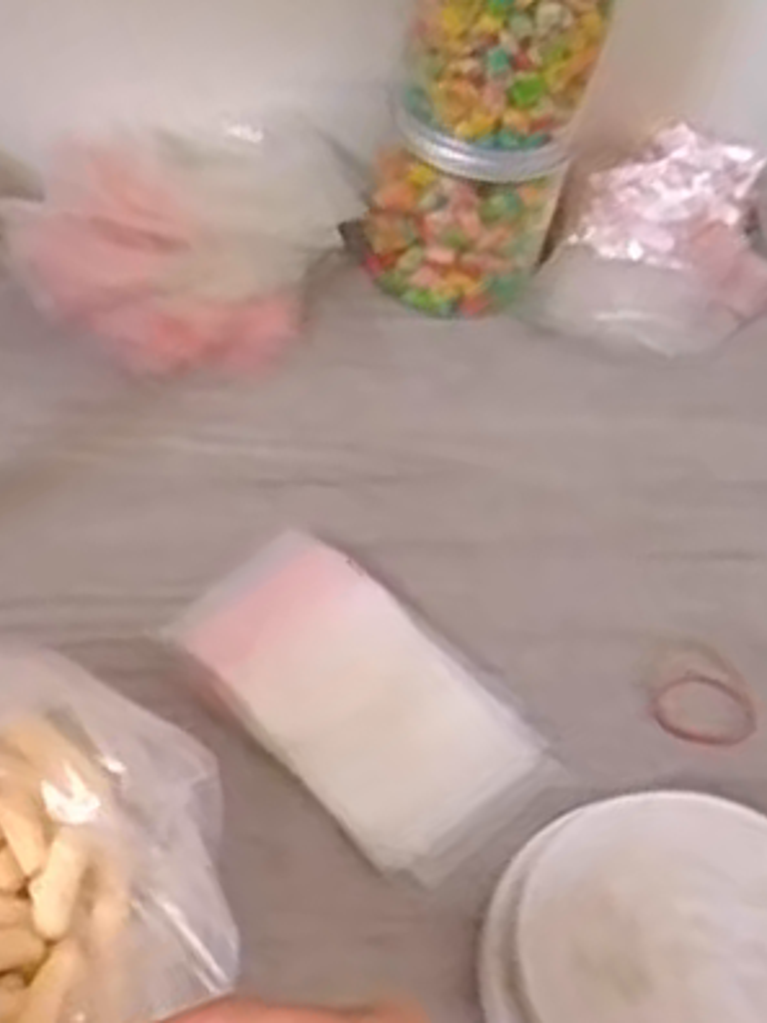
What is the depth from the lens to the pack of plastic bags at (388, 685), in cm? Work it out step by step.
Edges: (237, 568), (493, 834)
Physical size across the view: about 14.8 cm
Size in pixels = sqrt((493 - 237)^2 + (834 - 568)^2) = 369 px
Focal length: about 1600 px
Distance from the camera = focal length * physical size / size in pixels = 1600 * 14.8 / 369 = 64.2 cm
